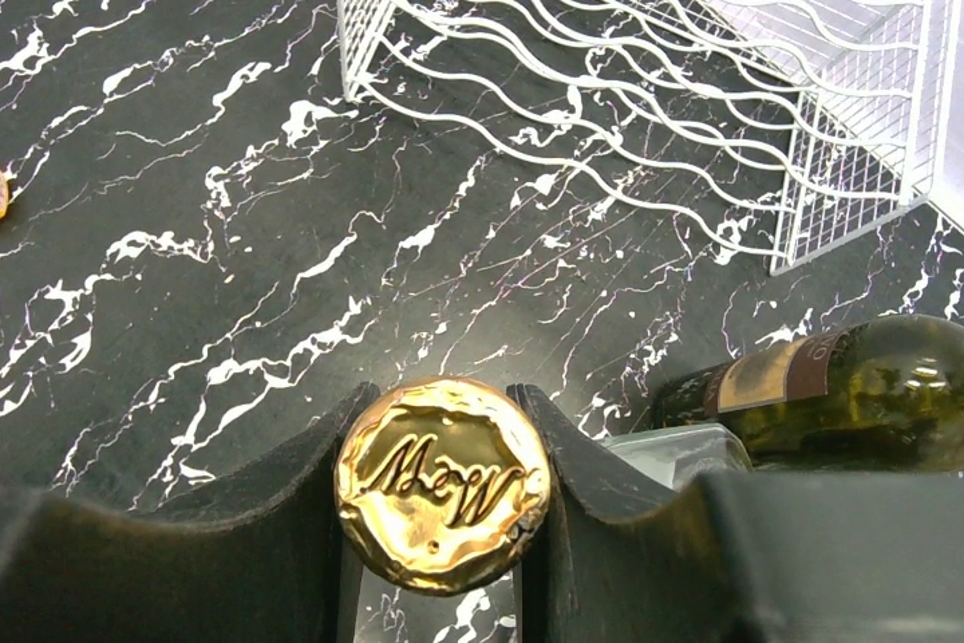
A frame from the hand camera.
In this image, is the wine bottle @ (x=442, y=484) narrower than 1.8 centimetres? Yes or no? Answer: No
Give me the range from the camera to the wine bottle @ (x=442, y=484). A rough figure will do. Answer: About 9 centimetres.
